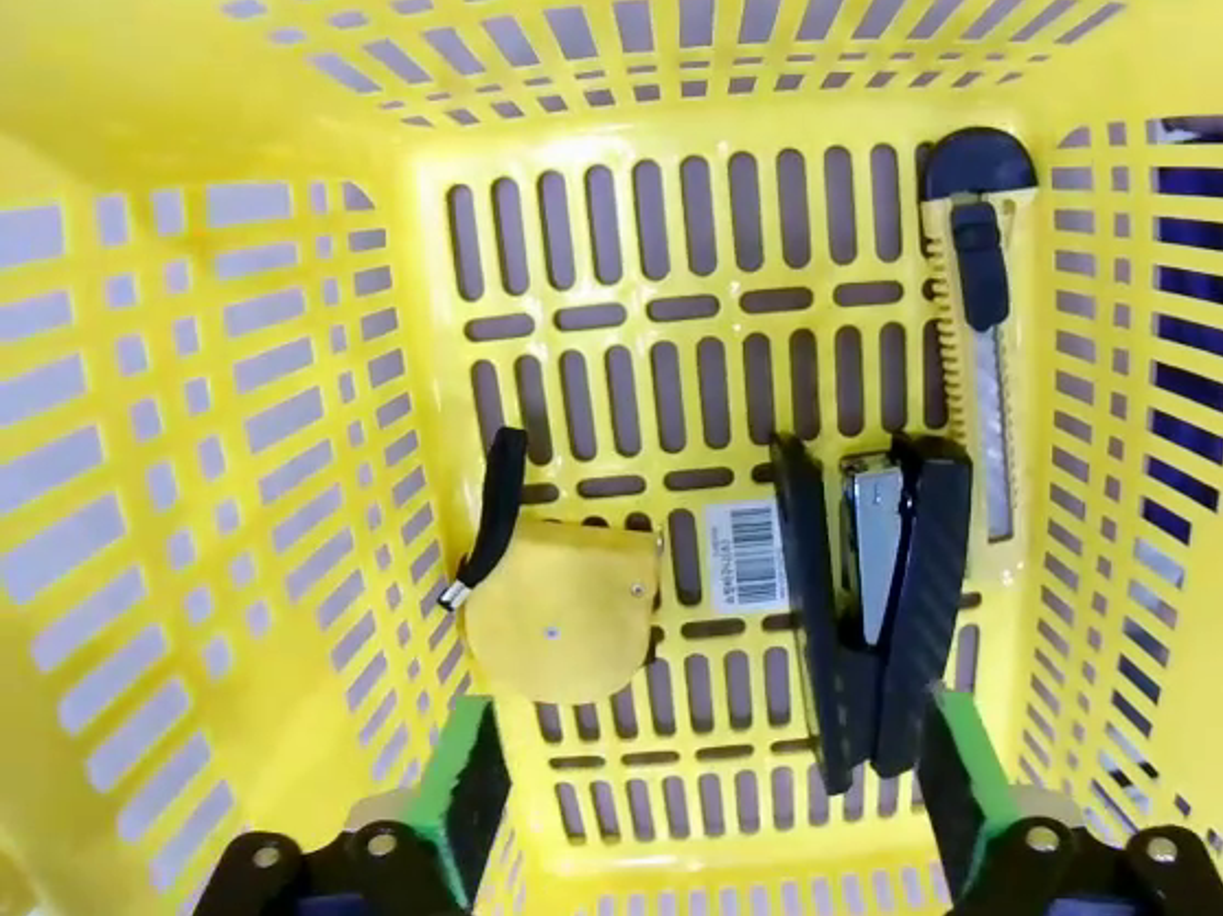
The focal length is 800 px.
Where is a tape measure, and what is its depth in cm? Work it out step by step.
Pixel: (559, 608)
Endpoints: (473, 550), (654, 610)
Size in pixels = sqrt((654 - 473)^2 + (610 - 550)^2) = 191 px
Real size: about 5.8 cm
Depth = focal length * real size / size in pixels = 800 * 5.8 / 191 = 24.3 cm
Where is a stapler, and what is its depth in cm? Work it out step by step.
Pixel: (875, 603)
Endpoints: (797, 615), (958, 595)
Size in pixels = sqrt((958 - 797)^2 + (615 - 595)^2) = 162 px
Real size: about 4.9 cm
Depth = focal length * real size / size in pixels = 800 * 4.9 / 162 = 24.2 cm
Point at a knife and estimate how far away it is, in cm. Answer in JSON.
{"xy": [987, 294], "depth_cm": 21.7}
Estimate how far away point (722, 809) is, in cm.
29.1
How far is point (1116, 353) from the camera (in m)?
0.190
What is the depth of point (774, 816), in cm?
29.3
